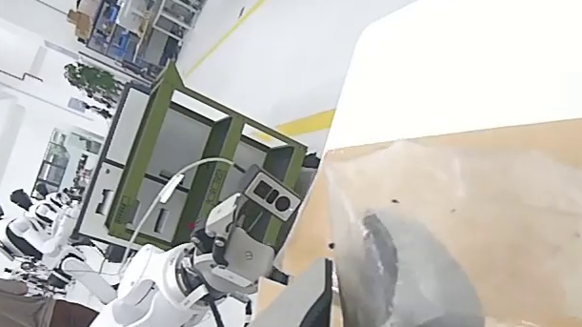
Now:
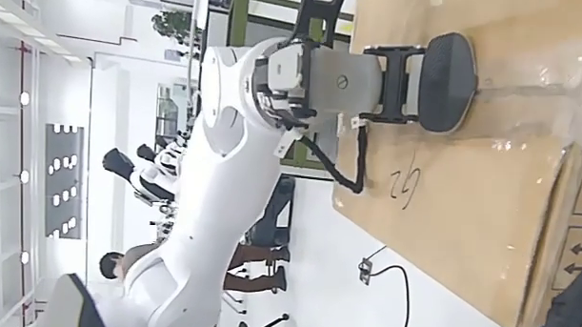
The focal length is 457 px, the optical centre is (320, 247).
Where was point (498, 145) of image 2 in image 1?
out of view
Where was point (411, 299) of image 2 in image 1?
out of view
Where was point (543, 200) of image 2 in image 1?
out of view
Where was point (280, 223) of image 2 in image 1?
hidden
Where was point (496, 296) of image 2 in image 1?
out of view
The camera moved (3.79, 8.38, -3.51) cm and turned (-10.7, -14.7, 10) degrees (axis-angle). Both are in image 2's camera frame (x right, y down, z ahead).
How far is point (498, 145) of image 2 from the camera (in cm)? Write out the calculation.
In image 1: out of view, so can't triangulate
Estimated depth ≈ 23.8 cm
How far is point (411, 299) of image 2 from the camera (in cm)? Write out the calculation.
In image 1: out of view, so can't triangulate
Estimated depth ≈ 183.7 cm
